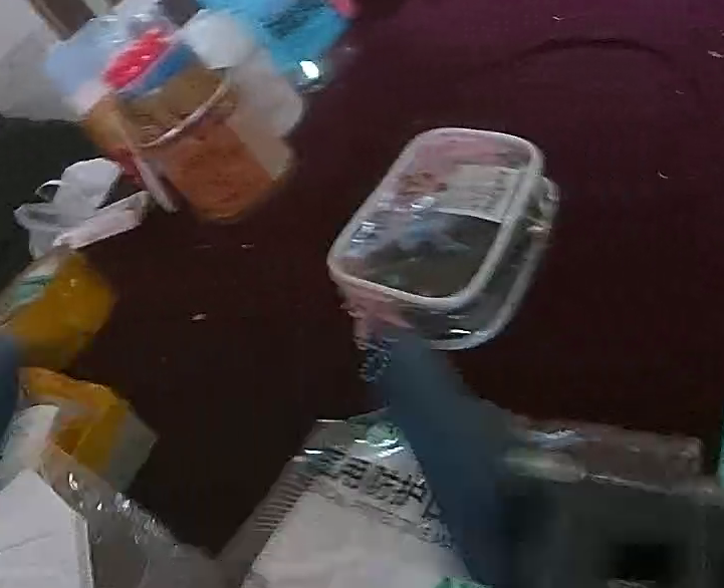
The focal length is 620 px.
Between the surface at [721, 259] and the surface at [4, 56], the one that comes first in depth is the surface at [721, 259].
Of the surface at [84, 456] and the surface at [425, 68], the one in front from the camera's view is the surface at [84, 456].
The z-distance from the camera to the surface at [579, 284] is 22.4 centimetres.
